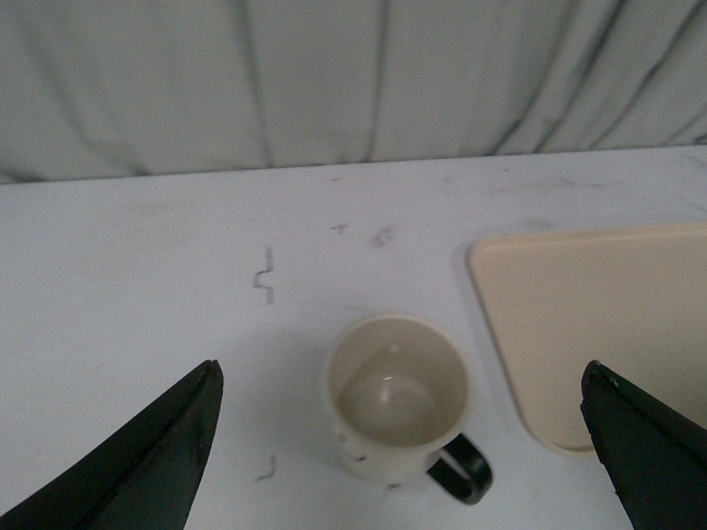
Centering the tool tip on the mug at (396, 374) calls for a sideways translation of 2.6 cm to the right.
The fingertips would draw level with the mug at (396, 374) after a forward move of 19.0 cm.
